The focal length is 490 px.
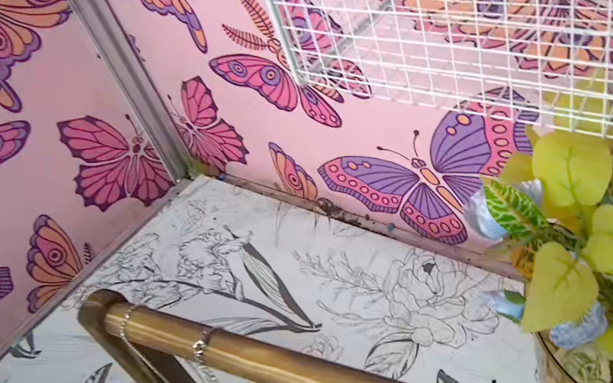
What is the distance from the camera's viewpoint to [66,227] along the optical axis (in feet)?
2.619

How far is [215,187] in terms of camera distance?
79.9 cm

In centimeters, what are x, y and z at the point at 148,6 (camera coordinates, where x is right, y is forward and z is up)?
(-19.3, 67.7, 22.3)

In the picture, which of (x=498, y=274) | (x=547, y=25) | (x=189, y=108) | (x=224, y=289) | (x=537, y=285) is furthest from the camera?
(x=189, y=108)

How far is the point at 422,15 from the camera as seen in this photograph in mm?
417

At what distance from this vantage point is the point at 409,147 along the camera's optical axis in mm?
544

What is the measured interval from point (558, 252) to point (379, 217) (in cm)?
43.8

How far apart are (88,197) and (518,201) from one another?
693mm

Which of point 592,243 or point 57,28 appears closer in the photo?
point 592,243

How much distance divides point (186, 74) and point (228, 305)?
0.302 metres

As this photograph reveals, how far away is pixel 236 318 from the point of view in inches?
24.26

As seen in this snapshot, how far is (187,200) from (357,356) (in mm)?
380

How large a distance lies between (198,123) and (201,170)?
94 mm

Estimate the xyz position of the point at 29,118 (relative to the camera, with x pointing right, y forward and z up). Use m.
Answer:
(-0.340, 0.728, 0.093)

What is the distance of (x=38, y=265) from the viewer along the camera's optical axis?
30.92 inches

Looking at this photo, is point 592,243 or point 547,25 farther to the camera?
point 547,25

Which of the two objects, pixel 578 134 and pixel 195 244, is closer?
pixel 578 134

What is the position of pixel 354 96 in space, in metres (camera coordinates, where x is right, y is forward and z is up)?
(0.055, 0.550, 0.100)

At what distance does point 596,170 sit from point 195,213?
2.001 ft

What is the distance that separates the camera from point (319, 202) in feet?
2.405

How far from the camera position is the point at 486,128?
45.6cm

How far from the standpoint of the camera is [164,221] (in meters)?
0.780

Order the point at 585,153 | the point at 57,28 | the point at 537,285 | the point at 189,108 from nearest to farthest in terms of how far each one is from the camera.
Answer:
1. the point at 537,285
2. the point at 585,153
3. the point at 57,28
4. the point at 189,108
